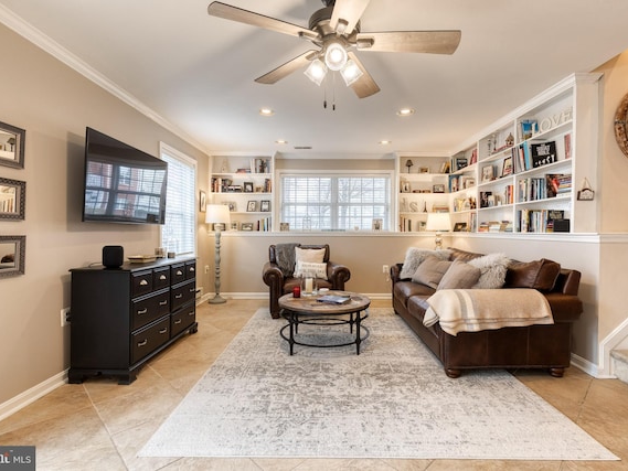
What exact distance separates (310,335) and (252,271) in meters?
2.17

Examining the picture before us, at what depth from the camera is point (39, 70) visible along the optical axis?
86.0 inches

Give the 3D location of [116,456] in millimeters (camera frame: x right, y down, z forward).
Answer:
(-997, 1113, 1608)

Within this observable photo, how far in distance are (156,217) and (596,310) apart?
4080mm

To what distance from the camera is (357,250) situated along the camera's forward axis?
5.32m

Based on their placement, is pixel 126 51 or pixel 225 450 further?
pixel 126 51

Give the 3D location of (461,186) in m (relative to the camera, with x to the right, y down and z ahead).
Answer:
(2.30, -0.76, 5.00)

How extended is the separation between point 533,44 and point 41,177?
356 centimetres

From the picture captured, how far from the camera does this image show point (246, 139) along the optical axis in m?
4.67

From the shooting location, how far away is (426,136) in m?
4.50

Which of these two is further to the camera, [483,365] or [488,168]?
[488,168]

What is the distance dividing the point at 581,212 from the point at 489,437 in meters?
2.08

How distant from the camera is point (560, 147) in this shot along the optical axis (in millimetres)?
3112

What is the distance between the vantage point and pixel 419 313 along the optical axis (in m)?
2.96

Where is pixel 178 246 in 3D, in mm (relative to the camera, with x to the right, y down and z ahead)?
(-1849, 150, 4346)

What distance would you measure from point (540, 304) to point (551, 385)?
1.95ft

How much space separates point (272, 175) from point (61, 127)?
10.5 ft

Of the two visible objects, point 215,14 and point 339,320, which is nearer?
point 215,14

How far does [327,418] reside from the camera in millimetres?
1929

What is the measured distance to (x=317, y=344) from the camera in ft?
10.4

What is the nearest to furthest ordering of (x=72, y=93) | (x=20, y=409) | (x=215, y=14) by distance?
(x=215, y=14)
(x=20, y=409)
(x=72, y=93)

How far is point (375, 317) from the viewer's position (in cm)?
418

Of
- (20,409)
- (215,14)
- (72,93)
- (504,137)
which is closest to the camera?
(215,14)
